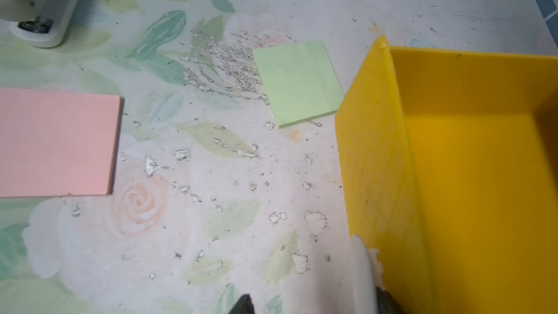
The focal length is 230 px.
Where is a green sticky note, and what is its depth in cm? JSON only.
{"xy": [298, 83], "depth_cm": 23.9}
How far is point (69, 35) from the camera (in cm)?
19.8
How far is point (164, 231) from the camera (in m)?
0.181
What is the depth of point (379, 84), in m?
0.098
